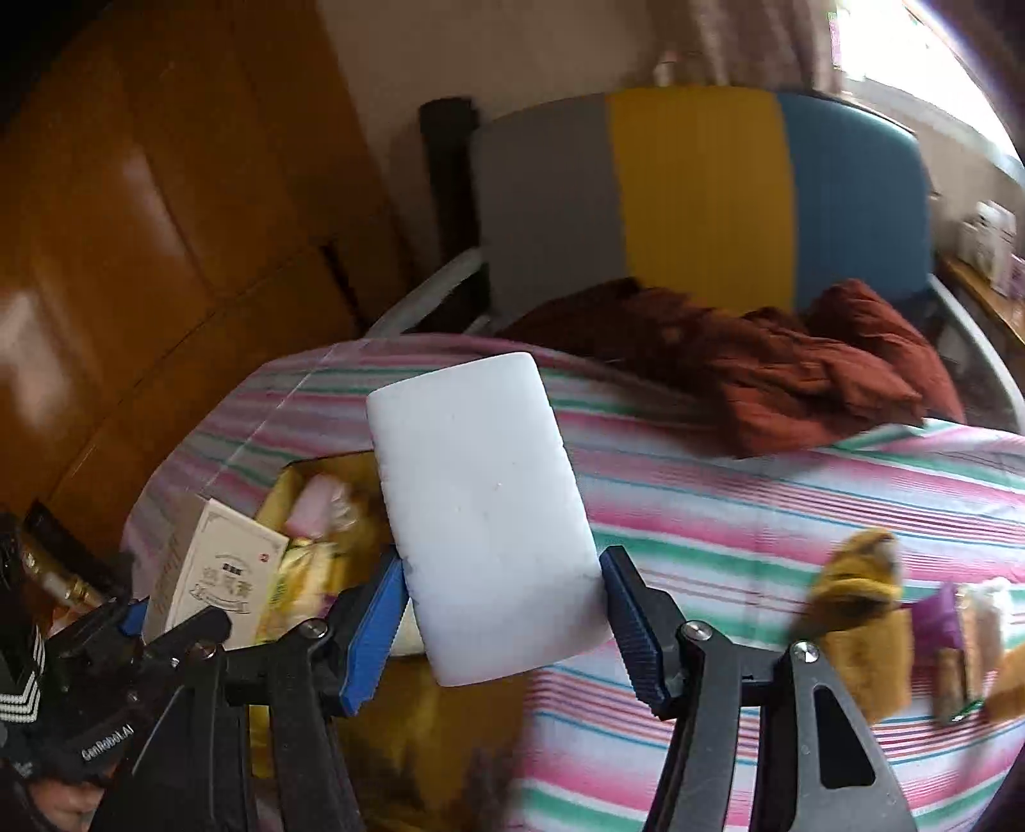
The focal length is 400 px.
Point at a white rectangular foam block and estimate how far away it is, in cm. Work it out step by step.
Location: (478, 484)
Edge pixels: (396, 544), (578, 494)
Size in pixels = √((578 - 396)² + (544 - 494)²) = 189 px
Physical size ≈ 5.2 cm
Distance from the camera = focal length · physical size / size in pixels = 400 · 5.2 / 189 = 11.0 cm
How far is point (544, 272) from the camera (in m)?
0.881
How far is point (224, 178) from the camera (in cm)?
65.7
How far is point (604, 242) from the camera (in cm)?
76.5
